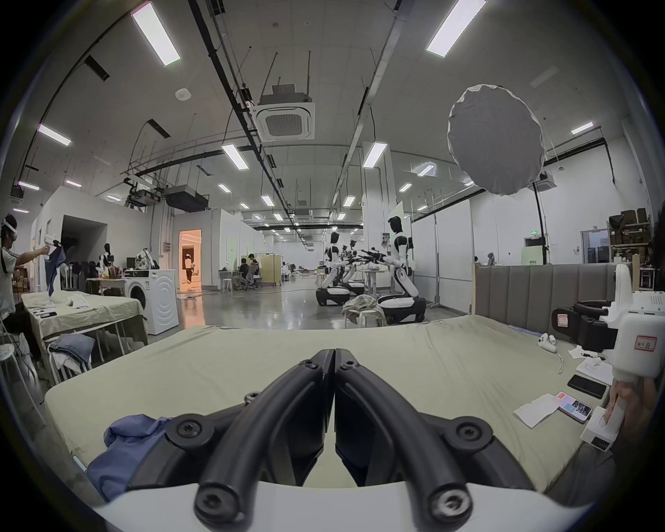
**What distance is the spot at (x=460, y=369) from the camera at?**
about 0.53 m

**From the spot at (x=453, y=253), how far is the spot at (x=299, y=145)?**
about 6.20 m

**please estimate depth for the spot at (x=453, y=253)**
about 2.88 m

**Camera-wise, the spot at (x=299, y=145) or the spot at (x=450, y=285), which is closer?**
the spot at (x=450, y=285)

**Find the depth of the spot at (x=420, y=124).**
about 4.66 m

**Under 2 m from the camera, the spot at (x=345, y=294)?**
no

